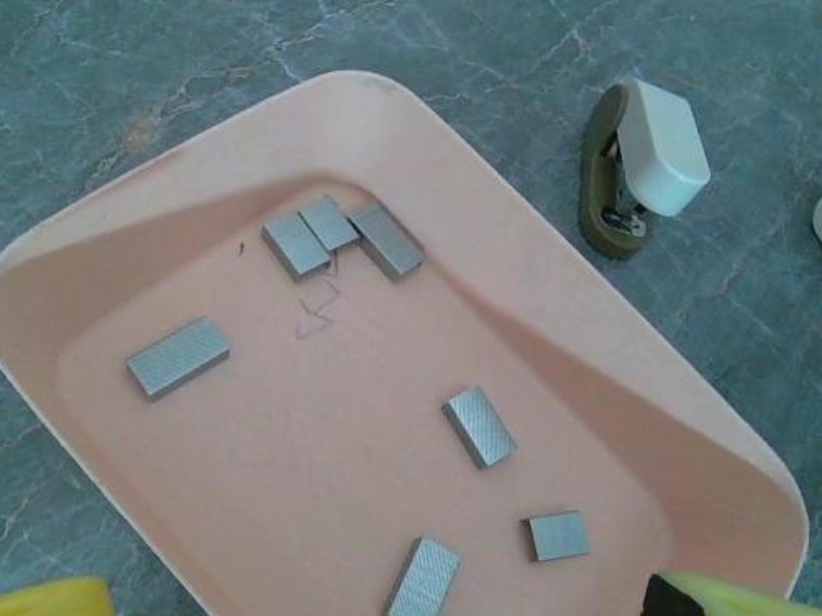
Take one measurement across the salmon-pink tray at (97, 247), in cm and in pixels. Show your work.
Actual size: about 13.5 cm
Edge pixels: (213, 615), (597, 273)
Apparent size = sqrt((597 - 213)^2 + (615 - 273)^2) = 514 px
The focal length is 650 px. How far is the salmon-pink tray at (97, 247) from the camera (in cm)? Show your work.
Distance = focal length * actual size / apparent size = 650 * 13.5 / 514 = 17.1 cm
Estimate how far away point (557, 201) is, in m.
0.24
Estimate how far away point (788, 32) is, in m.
0.33
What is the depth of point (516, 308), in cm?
20.1
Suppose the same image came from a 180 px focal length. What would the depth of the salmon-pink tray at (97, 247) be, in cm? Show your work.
Distance = focal length * actual size / apparent size = 180 * 13.5 / 514 = 4.7 cm
